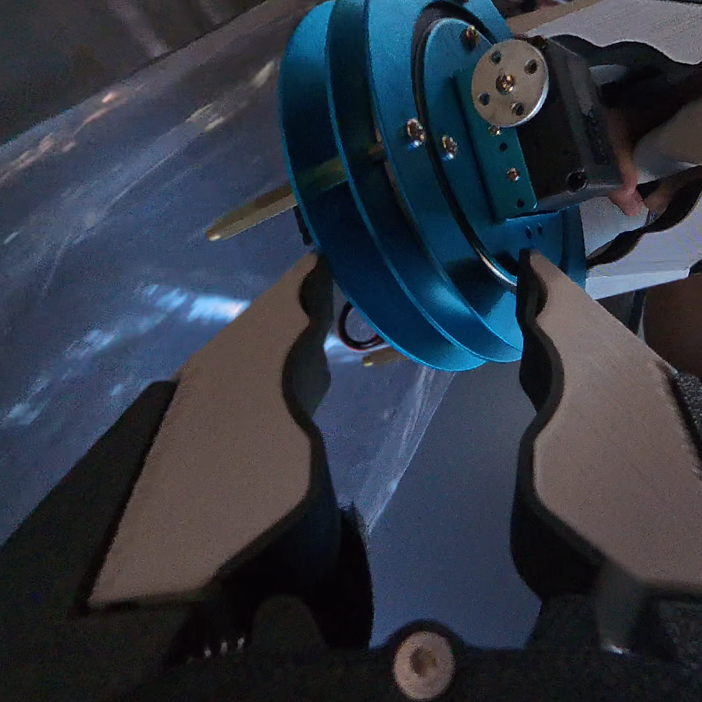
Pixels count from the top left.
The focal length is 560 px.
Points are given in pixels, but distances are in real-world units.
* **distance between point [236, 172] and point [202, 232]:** 2.7 centimeters
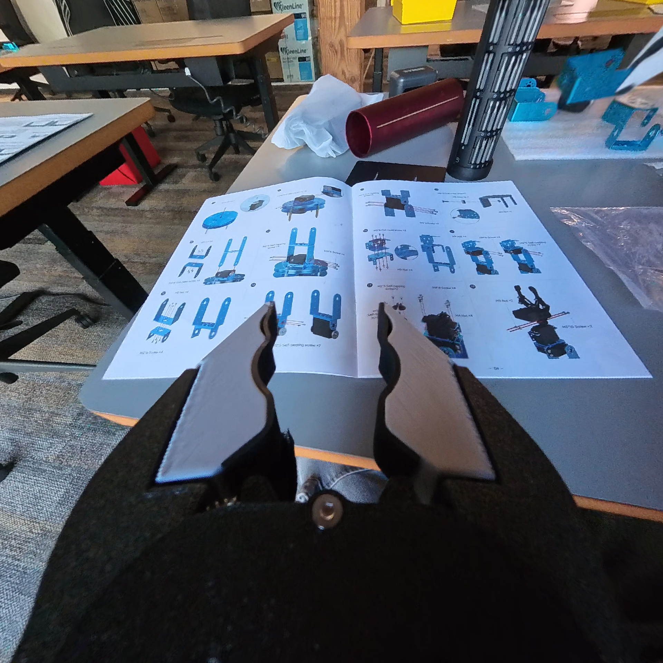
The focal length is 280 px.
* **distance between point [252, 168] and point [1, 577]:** 126.3 centimeters
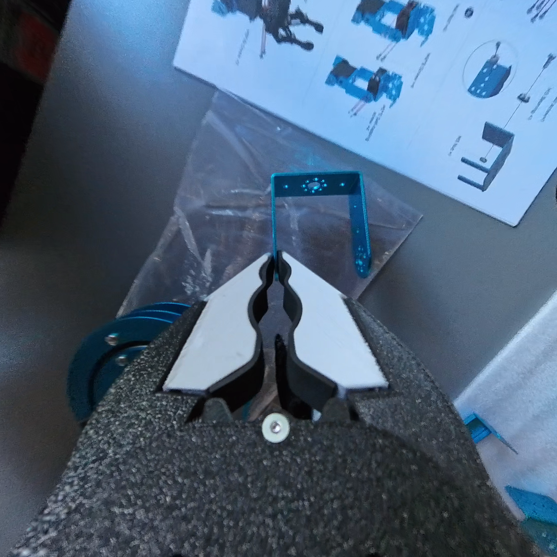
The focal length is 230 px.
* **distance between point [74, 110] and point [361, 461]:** 28.8 centimeters
